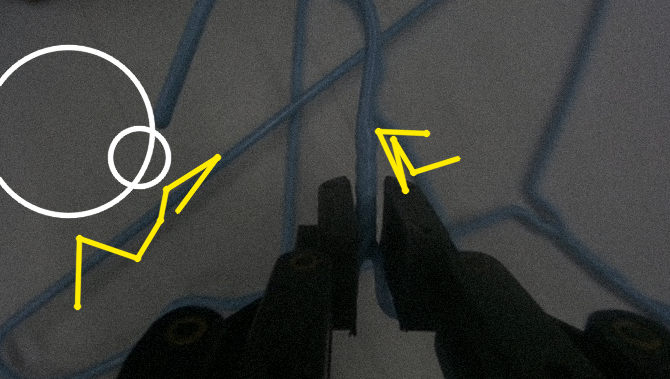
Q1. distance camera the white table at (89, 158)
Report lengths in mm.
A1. 150 mm.

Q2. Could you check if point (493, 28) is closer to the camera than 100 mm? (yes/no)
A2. No.

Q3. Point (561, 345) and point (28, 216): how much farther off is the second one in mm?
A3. 96 mm.

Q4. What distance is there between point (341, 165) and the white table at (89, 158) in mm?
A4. 108 mm.

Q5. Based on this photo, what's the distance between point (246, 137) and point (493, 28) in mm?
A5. 127 mm.

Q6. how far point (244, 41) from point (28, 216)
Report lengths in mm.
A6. 119 mm.

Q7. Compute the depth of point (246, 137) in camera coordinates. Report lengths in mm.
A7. 153 mm.

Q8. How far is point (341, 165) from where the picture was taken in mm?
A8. 153 mm.

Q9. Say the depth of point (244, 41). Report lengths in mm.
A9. 161 mm.

